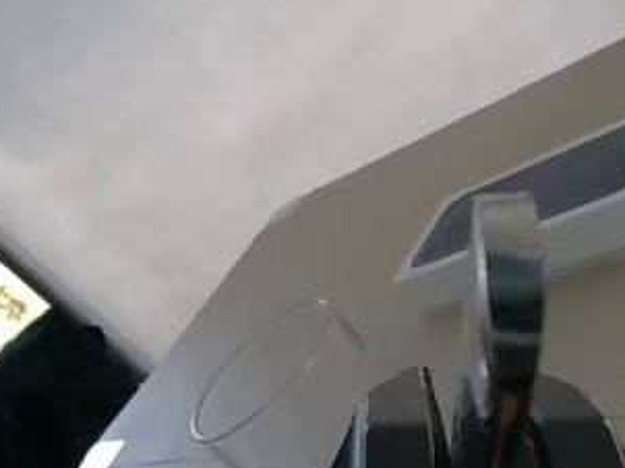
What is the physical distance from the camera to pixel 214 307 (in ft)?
2.872

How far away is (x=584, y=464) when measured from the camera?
0.215 feet

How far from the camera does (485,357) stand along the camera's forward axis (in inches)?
2.29

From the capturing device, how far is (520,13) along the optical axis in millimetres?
897

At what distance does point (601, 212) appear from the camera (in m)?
0.401

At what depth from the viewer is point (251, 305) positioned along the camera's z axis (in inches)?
31.08

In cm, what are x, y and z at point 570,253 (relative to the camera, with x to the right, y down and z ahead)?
(13.5, 1.0, 42.3)

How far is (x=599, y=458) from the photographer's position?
0.066m

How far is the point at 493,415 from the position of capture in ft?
0.195

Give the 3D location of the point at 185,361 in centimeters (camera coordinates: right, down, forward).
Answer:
(-12.3, 12.5, 80.2)

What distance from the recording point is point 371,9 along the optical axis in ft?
3.278
